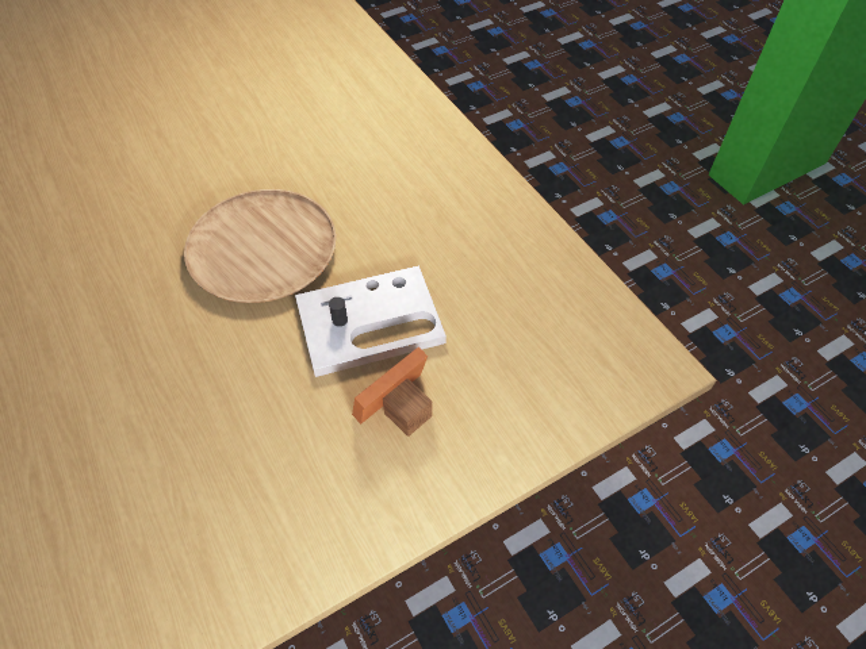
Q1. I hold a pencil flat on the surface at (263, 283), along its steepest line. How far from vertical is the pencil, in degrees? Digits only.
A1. 90

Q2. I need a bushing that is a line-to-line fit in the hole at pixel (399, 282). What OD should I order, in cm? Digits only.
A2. 2.3

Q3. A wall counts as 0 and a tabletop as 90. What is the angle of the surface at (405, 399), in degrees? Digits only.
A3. 90

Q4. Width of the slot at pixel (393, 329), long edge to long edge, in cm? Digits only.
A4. 4.3

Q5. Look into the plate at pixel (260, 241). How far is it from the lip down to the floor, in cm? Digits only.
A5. 1.6

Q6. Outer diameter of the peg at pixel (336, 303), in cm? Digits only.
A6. 2.4

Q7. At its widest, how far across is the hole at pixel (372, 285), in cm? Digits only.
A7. 2.2

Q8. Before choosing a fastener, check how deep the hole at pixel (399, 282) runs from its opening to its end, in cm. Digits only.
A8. 1.7

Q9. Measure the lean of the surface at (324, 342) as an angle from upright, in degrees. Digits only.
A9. 90

